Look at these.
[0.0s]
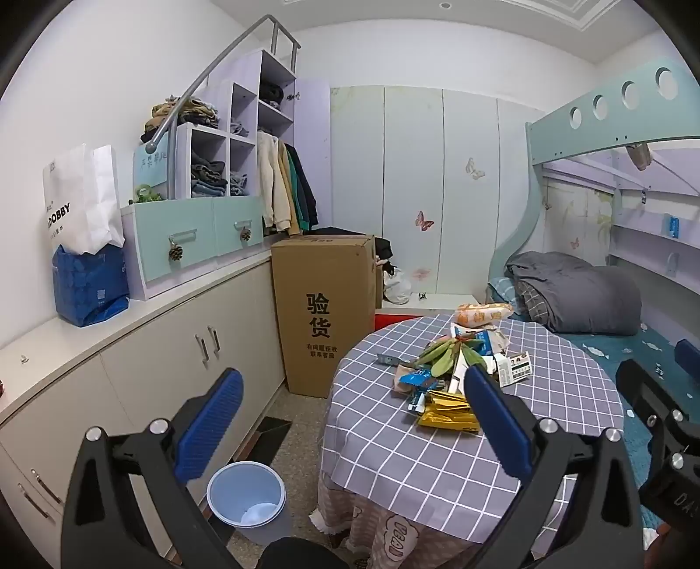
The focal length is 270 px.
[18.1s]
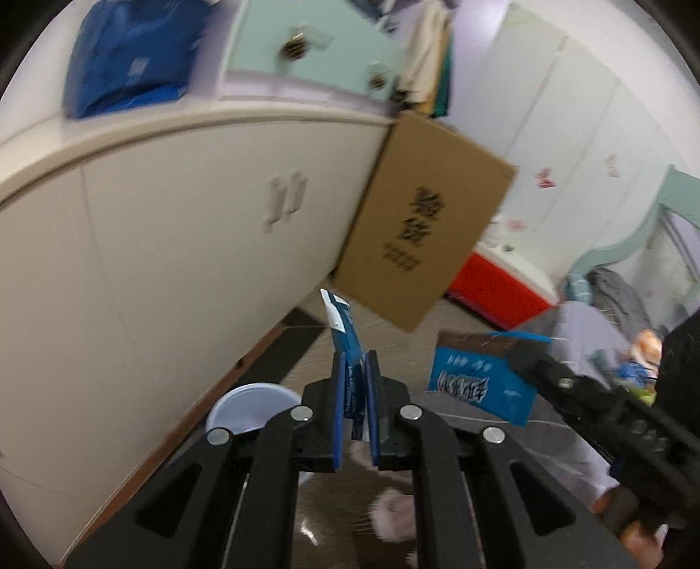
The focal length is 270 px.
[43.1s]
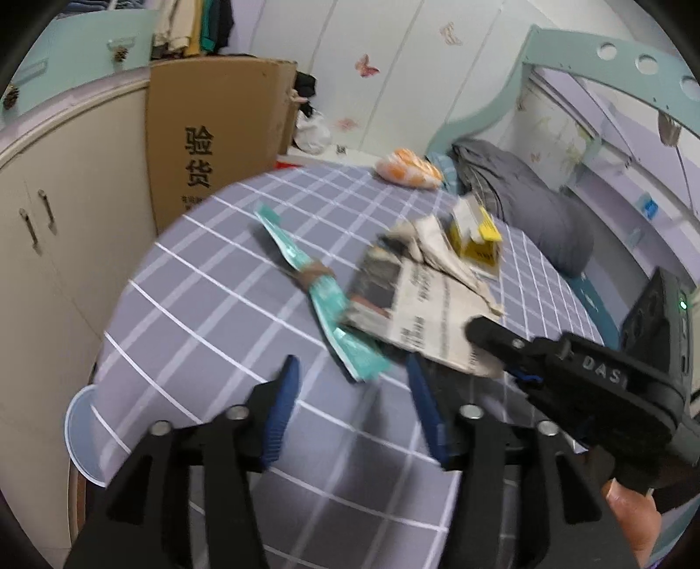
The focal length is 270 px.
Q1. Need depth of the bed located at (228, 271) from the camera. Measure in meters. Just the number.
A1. 0.17

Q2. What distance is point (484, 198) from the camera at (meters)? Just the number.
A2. 0.98

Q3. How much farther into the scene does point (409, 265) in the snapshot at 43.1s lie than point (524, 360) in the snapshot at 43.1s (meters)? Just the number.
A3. 0.07

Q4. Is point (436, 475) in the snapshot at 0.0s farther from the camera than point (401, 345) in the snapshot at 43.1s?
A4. Yes

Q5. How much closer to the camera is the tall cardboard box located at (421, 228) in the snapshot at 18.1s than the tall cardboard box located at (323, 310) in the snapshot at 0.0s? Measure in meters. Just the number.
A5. 0.29

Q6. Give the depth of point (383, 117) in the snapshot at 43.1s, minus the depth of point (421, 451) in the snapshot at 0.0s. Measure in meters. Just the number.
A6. 0.96

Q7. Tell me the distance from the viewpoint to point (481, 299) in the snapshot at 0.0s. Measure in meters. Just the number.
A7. 1.80

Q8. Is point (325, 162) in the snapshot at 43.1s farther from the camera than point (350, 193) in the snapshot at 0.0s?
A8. No

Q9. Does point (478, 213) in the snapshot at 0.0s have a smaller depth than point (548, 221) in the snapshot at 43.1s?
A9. No

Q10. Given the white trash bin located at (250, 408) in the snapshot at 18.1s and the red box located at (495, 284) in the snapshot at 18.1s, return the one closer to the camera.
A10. white trash bin

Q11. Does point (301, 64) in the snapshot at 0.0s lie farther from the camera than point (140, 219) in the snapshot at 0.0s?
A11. Yes

